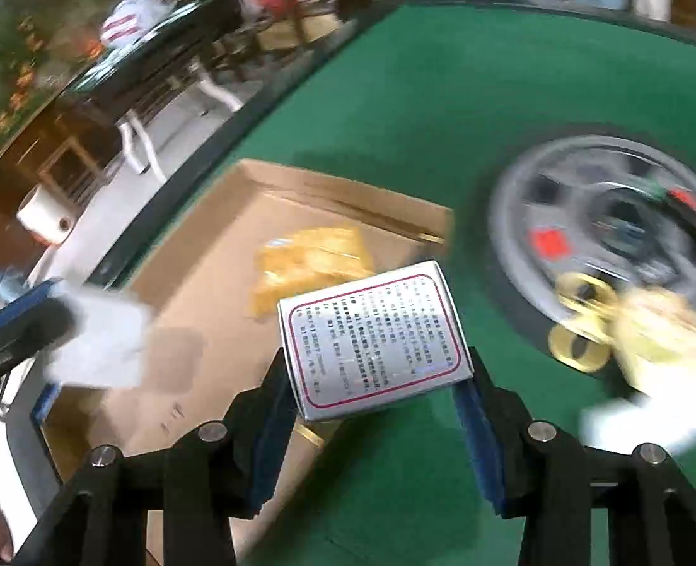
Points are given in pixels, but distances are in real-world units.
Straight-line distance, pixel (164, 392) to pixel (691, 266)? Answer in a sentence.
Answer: In the real scene, pixel (164, 392) and pixel (691, 266) are separated by 37.3 cm, point to point.
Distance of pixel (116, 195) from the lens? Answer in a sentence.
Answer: The estimated depth of pixel (116, 195) from the camera is 205.7 cm.
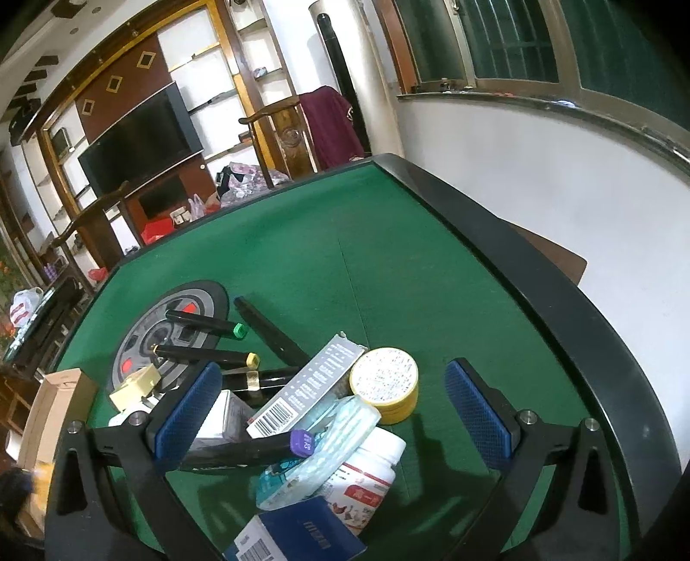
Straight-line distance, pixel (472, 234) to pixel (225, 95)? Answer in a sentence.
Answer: In the real scene, pixel (472, 234) and pixel (225, 95) are separated by 215.5 cm, point to point.
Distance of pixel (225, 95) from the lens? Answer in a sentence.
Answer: The estimated depth of pixel (225, 95) from the camera is 155.9 cm.
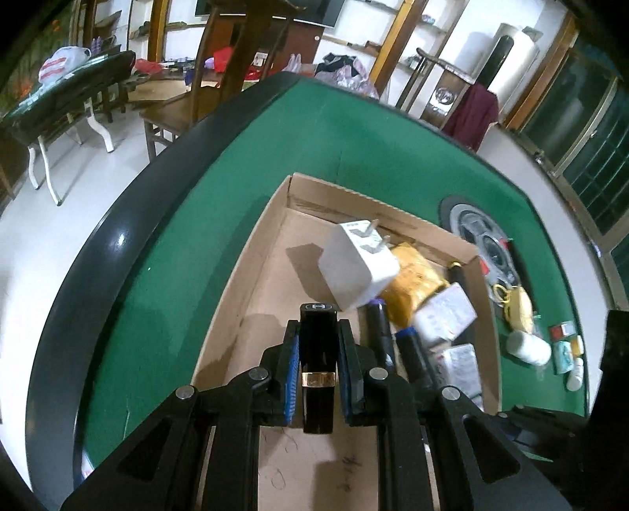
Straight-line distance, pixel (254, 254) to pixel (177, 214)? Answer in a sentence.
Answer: In the real scene, pixel (254, 254) and pixel (177, 214) are separated by 9.0 cm, point to point.
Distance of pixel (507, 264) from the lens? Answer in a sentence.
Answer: The estimated depth of pixel (507, 264) from the camera is 28.5 cm.
